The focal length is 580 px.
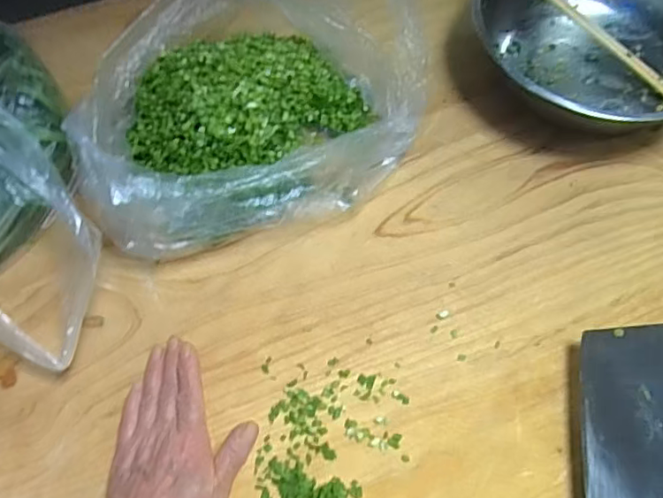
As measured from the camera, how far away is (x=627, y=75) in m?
0.589

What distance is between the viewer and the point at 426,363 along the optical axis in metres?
0.450

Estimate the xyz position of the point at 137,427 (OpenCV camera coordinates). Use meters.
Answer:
(-0.140, 0.129, 0.409)

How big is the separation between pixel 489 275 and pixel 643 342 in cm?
12.5

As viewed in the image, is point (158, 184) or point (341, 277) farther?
point (341, 277)

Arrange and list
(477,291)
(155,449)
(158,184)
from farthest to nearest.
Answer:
(477,291) → (158,184) → (155,449)

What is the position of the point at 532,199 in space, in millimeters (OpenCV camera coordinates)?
(180, -44, 524)

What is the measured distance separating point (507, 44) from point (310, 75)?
8.25 inches

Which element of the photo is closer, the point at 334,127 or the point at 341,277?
the point at 341,277

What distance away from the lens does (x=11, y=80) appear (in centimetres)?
47.1

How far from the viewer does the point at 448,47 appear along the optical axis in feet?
2.027

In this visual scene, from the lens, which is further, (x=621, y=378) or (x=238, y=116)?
(x=238, y=116)

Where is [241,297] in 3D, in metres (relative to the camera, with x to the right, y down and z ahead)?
(-0.075, 0.041, 0.480)

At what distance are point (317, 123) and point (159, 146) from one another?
0.147m

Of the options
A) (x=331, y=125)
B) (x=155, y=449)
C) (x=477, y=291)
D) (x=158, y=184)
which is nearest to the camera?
(x=155, y=449)

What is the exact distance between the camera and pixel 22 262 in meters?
0.492

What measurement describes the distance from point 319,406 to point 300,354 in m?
0.044

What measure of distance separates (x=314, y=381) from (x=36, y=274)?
0.256 meters

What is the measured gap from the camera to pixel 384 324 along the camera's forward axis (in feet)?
1.529

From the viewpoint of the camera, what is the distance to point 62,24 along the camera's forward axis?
2.159 ft

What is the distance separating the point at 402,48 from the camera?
51.3 centimetres

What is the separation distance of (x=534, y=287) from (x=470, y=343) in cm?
7.6

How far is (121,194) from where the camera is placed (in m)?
0.408
